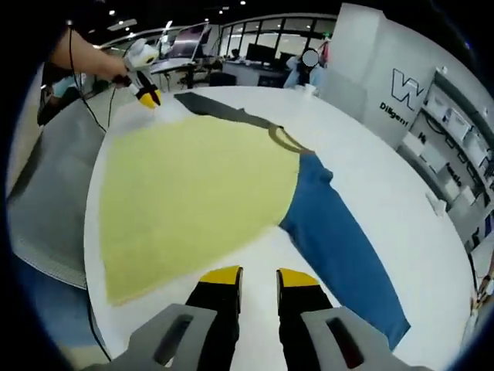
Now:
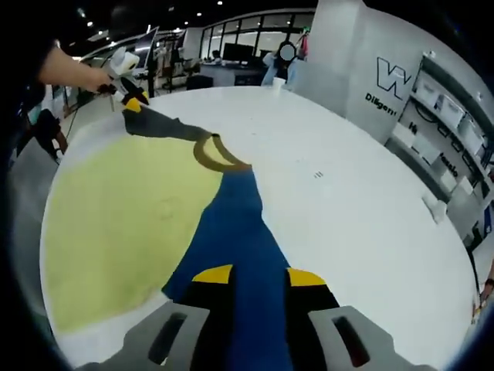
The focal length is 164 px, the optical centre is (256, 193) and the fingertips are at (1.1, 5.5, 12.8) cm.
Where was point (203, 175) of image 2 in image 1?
[285, 153]
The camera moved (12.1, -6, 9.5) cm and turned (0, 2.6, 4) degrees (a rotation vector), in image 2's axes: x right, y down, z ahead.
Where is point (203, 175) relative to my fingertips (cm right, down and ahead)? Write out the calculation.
Same point in image 1: (285, 153)
Lens distortion: small
With the camera's turn undone = (285, 153) rotated by (0, -2.6, -4) degrees = (275, 152)
Parallax in x = 275 - 203 = 72 px
Pixels from centre = 275 - 256 = 19 px
Depth = (focal length * move right - pixels from centre * move ahead) / parallax = (164 * 12.1 - 19 * 9.5) / 72 = (1984.4 - 180.5) / 72 = 1803.9 / 72 = 25.1 cm
Right of the camera ≈ -8.4 cm
Down from the camera ≈ -2.7 cm
Offset = (right, down, depth) - fingertips = (-8.4, -2.7, 25.1) - (1.1, 5.5, 12.8) = (-9.5, -8.2, 12.3) cm
Is that point where the fingertips would close? no
